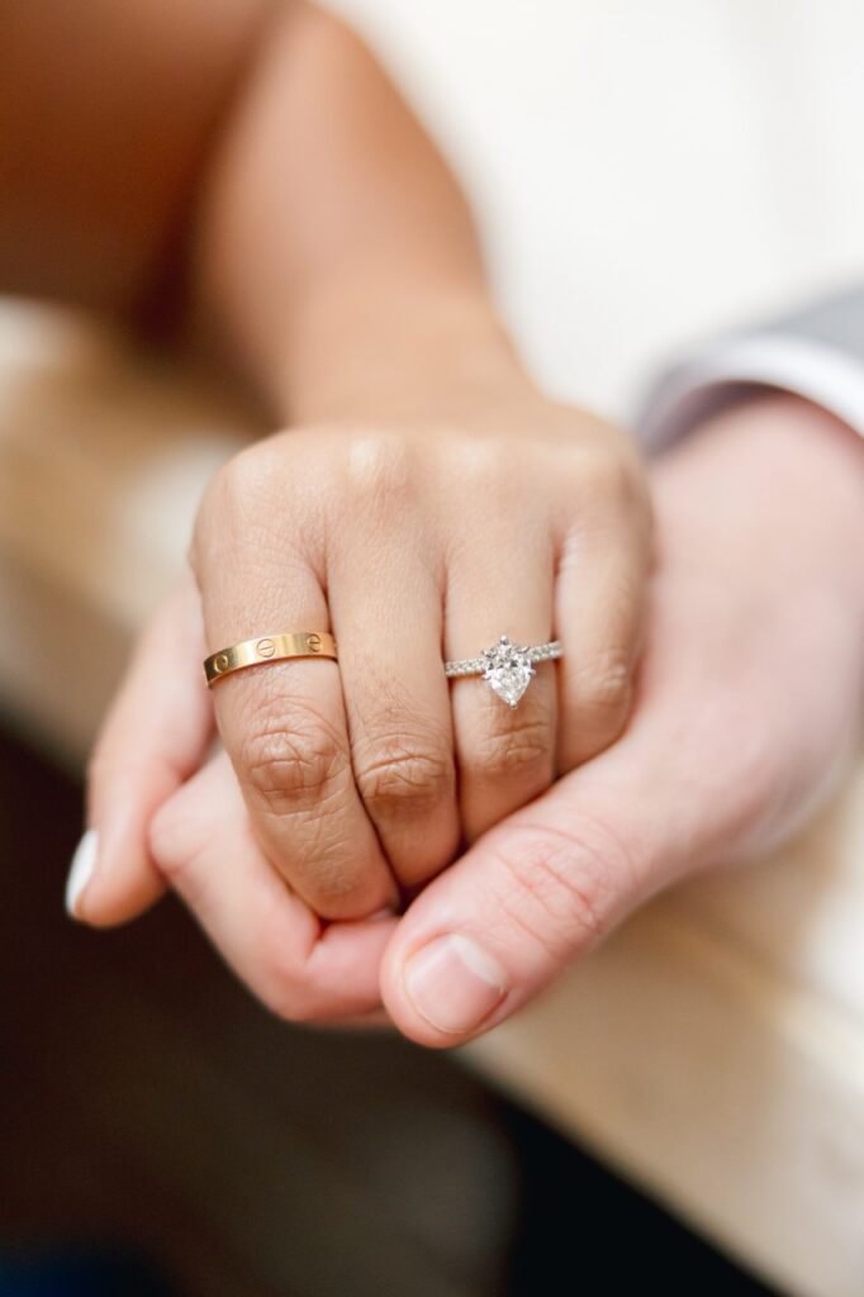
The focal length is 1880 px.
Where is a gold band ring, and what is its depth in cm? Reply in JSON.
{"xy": [269, 651], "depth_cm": 27.1}
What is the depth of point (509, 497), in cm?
28.8
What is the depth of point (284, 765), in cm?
26.9
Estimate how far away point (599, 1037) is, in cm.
34.6
